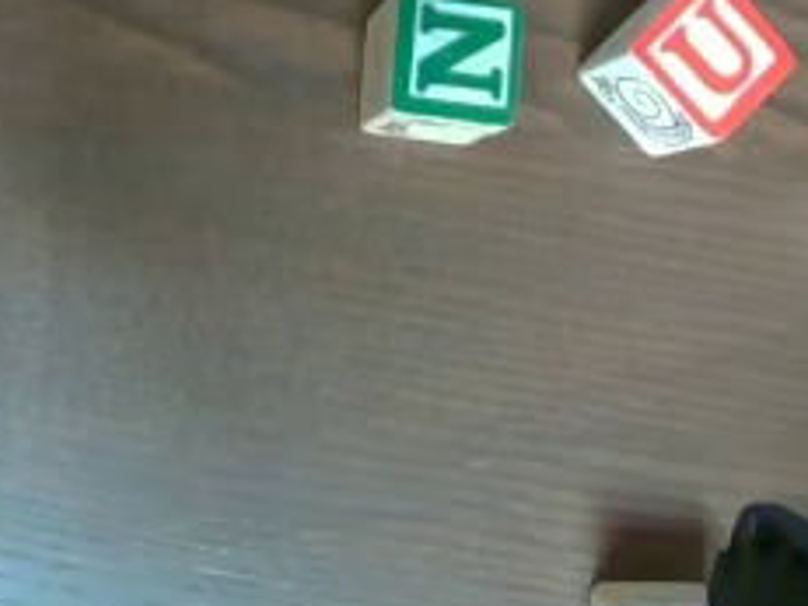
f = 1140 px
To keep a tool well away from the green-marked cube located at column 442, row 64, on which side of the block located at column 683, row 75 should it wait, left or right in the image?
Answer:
Right
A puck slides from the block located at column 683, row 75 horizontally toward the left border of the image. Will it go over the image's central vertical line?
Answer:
Yes
